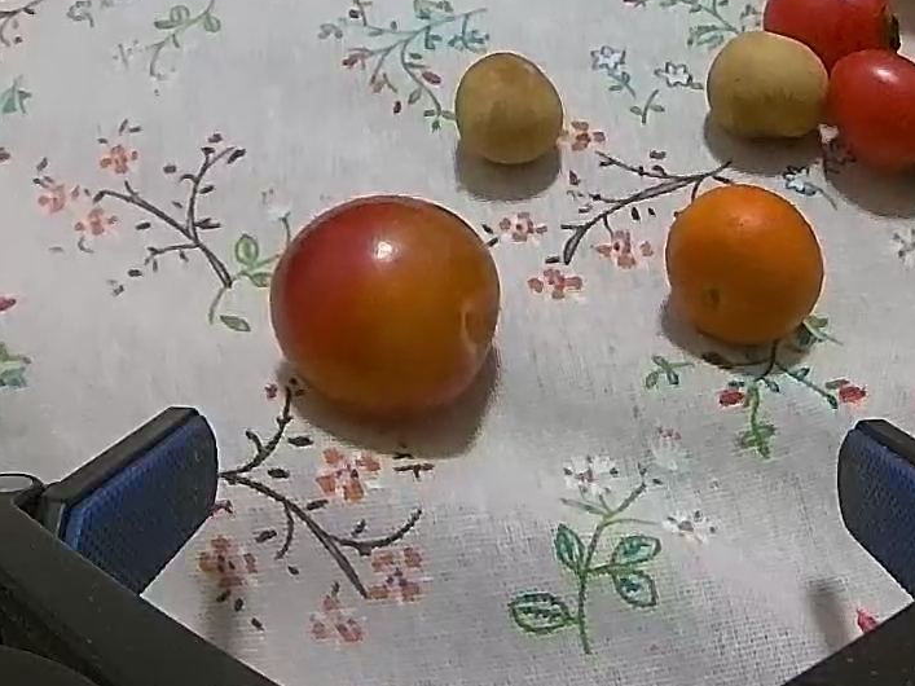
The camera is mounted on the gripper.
Input: On a slide of this picture viewed from its printed side, which way from the pale longan at (765,84) is the brown longan at (506,110), left or right?
Output: left
Input: Suppose the picture is drawn on a screen starting at its bottom row. Which shows up first, the brown longan at (506,110) or the orange at (746,264)?
Output: the orange
Input: A curtain drawn sideways across the camera's view hides the orange at (746,264) sooner than the large tomato at (387,303). Was it drawn from the right or left?
Output: right
Input: If this image were projected onto a see-through screen, is the pale longan at (765,84) on the left or right for viewers on the projector's side?
Output: right
Input: Which way does the orange at (746,264) slide in the picture if it's pulled toward the brown longan at (506,110), left or right?
Output: left
Input: If pixel rows were numbered from the bottom of the photo upward, which of the large tomato at (387,303) or the pale longan at (765,84) would sit on a higher-numbered row?
Output: the pale longan
